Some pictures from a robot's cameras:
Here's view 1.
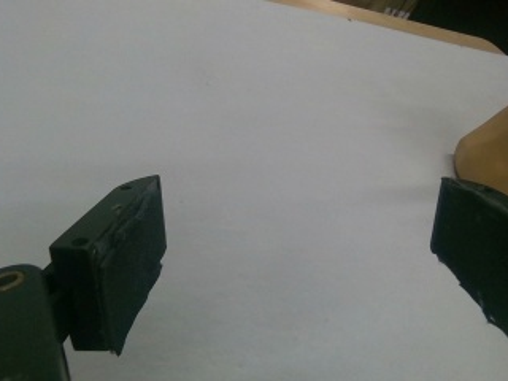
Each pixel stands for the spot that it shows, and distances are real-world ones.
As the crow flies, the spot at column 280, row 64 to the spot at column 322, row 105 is 52 mm.
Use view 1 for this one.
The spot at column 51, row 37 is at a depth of 209 mm.
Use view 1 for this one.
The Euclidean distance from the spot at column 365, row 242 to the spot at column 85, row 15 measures 233 mm.
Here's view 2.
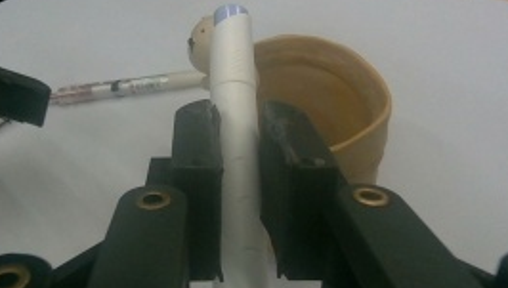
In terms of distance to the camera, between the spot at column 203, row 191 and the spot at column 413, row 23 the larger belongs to the spot at column 413, row 23.
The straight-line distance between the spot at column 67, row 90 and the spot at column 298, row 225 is 268 mm.
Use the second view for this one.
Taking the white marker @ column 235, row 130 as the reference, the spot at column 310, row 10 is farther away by 263 mm.
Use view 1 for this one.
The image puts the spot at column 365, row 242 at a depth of 183 mm.
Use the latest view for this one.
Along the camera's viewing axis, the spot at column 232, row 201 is 90 mm out.
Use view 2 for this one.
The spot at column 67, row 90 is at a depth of 295 mm.
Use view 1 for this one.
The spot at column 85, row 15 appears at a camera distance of 234 mm.
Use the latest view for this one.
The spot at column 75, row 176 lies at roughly 248 mm from the camera.
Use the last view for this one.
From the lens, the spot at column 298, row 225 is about 77 mm away.
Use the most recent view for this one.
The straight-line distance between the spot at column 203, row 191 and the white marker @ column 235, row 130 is 27 mm.
